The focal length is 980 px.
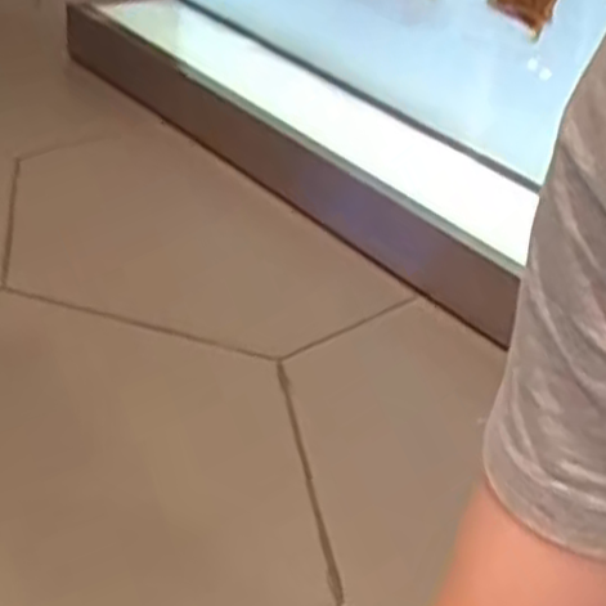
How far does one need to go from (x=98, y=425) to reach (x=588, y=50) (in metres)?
0.651

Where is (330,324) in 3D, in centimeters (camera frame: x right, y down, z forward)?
(2.9, 2.3, 102.8)

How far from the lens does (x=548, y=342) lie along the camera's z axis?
31.7 centimetres

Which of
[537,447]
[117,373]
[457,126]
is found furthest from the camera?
[457,126]

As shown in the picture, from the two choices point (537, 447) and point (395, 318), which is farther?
point (395, 318)

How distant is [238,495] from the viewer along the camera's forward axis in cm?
111.8

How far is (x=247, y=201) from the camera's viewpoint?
4.587 feet

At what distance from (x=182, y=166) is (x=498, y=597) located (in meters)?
1.052

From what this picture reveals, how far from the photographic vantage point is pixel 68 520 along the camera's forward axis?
1.062m

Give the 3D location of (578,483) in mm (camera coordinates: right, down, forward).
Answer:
(87, 57, 309)

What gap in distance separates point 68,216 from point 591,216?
110.2 cm

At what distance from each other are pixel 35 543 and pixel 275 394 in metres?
0.290

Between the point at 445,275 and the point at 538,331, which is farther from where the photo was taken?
the point at 445,275

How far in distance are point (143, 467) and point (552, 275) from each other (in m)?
0.834

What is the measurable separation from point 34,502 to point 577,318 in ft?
2.790

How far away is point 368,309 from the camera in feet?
3.457

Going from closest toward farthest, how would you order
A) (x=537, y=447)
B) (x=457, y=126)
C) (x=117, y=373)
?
(x=537, y=447), (x=117, y=373), (x=457, y=126)

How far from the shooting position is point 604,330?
0.293 m

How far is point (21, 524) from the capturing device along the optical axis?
104.3 centimetres

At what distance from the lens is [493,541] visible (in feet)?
1.105

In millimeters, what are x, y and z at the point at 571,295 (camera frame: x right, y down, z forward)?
(84, -2, 303)

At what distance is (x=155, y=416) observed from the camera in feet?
3.525
